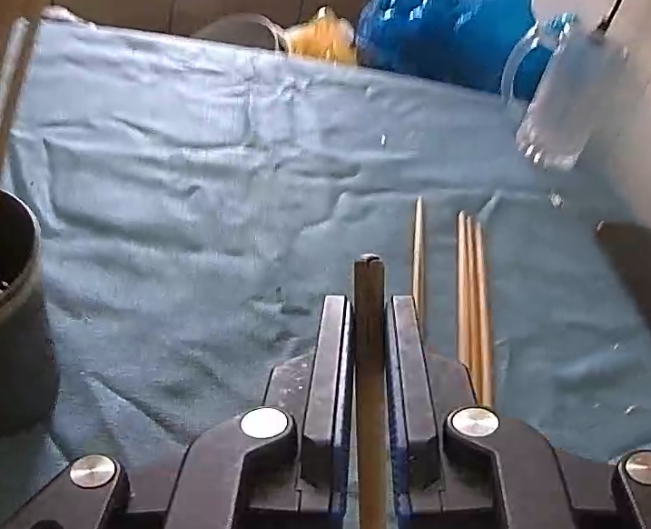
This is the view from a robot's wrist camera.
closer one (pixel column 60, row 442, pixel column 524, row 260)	pixel column 60, row 442
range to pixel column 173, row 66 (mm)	539
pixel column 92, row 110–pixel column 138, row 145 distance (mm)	68
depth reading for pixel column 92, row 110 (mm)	454
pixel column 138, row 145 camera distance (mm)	438
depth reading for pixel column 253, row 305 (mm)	359
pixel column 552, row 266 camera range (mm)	461
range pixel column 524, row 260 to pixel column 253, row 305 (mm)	239
